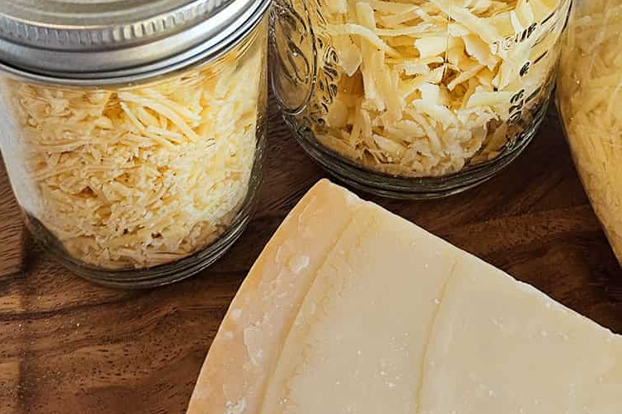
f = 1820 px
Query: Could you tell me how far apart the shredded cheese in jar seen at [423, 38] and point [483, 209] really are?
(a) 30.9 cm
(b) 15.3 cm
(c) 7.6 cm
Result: c
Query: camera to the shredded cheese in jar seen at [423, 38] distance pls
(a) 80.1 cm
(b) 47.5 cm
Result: b
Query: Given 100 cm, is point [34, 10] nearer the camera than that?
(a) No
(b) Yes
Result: b
